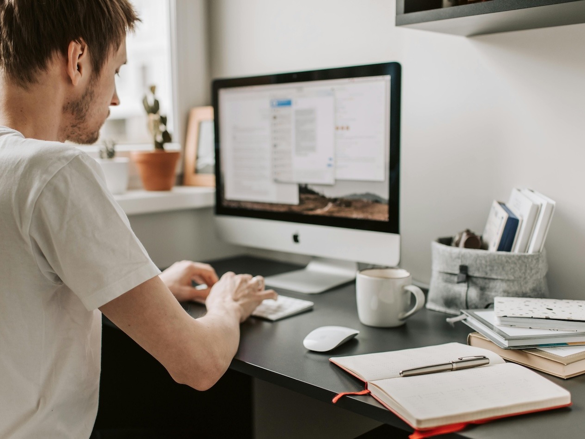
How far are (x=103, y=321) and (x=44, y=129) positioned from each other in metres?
0.48

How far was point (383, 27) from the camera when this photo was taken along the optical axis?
149cm

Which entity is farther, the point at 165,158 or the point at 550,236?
the point at 165,158

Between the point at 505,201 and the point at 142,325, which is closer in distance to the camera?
the point at 142,325

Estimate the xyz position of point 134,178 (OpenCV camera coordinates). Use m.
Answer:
(-0.51, -0.13, 1.83)

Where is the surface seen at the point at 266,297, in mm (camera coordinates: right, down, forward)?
(-57, 170, 1237)

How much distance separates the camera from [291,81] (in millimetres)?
1411

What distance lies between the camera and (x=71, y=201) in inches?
29.7

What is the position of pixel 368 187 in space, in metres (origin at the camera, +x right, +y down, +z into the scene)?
(0.17, -0.07, 1.32)

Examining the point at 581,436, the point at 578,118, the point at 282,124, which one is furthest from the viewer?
the point at 282,124

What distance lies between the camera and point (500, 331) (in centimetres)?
95

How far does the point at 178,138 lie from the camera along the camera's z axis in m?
1.92

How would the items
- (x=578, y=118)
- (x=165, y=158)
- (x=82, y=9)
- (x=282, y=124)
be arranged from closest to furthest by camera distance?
(x=82, y=9) → (x=578, y=118) → (x=282, y=124) → (x=165, y=158)

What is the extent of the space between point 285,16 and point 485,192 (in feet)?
2.65

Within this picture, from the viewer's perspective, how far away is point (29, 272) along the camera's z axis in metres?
0.78

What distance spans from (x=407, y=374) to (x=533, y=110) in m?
0.71

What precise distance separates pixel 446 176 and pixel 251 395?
2.29ft

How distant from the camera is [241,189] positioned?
5.17 ft

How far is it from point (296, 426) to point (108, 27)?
100 centimetres

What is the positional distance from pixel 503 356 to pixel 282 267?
86 centimetres

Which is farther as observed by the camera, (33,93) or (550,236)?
(550,236)

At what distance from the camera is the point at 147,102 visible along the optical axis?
174cm

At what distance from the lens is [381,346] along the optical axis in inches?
40.4
